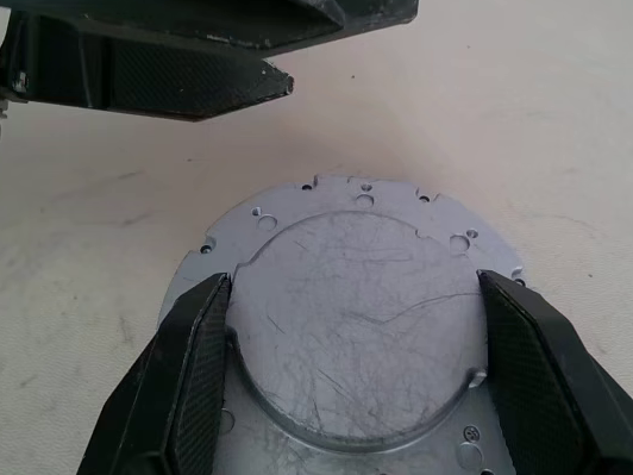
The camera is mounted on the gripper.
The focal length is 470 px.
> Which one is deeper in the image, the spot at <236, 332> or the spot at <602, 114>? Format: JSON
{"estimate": "spot at <602, 114>"}
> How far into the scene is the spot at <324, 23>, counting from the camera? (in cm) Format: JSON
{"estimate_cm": 6.8}
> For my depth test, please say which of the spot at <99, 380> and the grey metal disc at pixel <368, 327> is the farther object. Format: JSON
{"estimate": "spot at <99, 380>"}
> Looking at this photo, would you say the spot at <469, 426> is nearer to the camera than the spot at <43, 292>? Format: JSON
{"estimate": true}
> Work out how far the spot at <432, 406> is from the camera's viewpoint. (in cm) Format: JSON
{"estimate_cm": 8.8}
